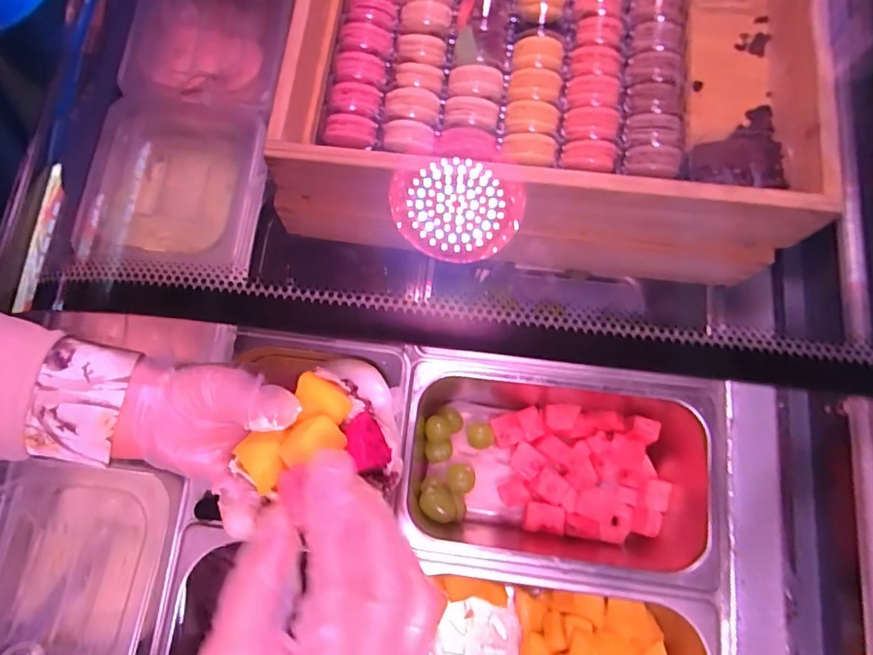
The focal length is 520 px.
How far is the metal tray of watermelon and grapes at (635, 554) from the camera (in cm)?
47.6
